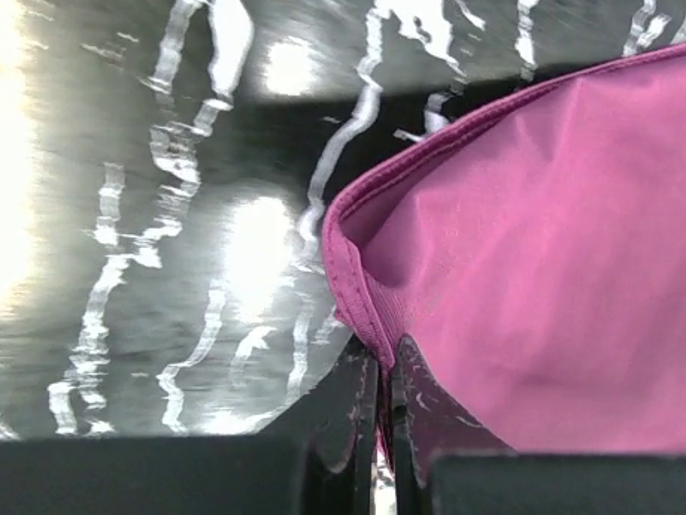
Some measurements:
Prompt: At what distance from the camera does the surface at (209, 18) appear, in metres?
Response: 0.160 metres

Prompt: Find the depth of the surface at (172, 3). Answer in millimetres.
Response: 156 millimetres

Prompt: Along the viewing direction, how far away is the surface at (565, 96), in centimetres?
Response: 19.0 centimetres

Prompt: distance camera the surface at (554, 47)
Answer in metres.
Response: 0.186 metres

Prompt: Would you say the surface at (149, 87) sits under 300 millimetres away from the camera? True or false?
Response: true

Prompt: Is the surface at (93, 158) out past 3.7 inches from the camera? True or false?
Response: true

